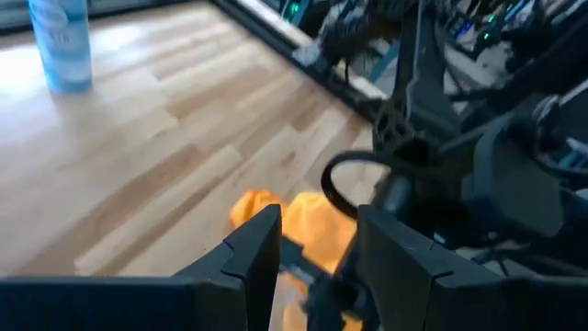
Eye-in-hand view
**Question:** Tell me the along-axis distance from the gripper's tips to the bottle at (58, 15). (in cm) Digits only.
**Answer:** 30.3

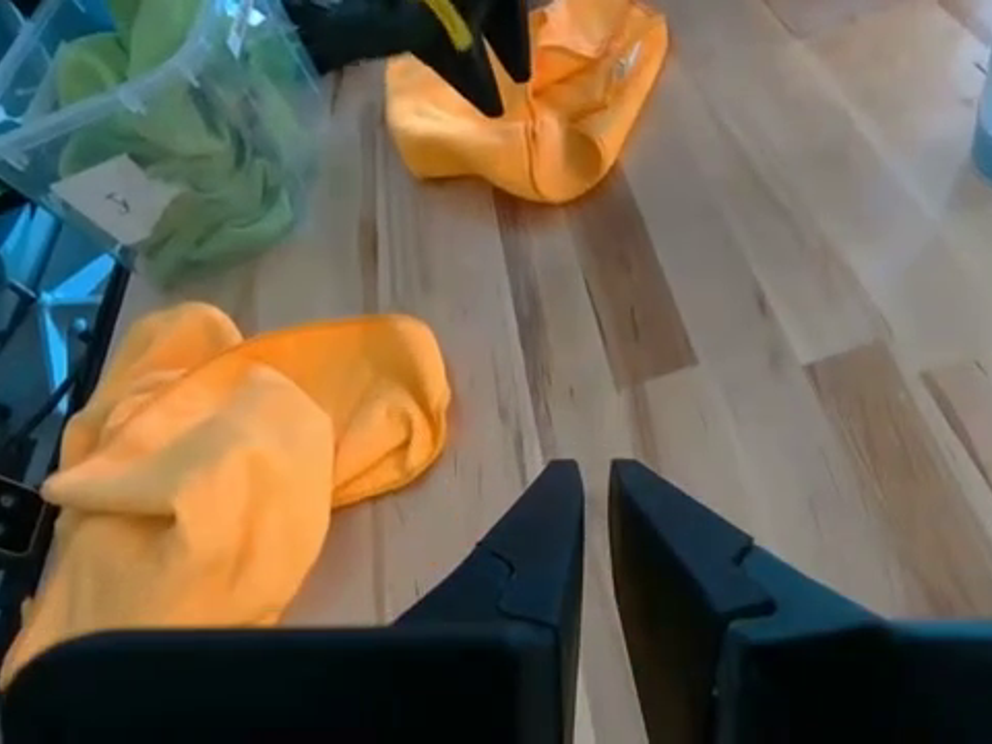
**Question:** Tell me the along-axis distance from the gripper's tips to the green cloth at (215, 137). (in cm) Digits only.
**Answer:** 37.1

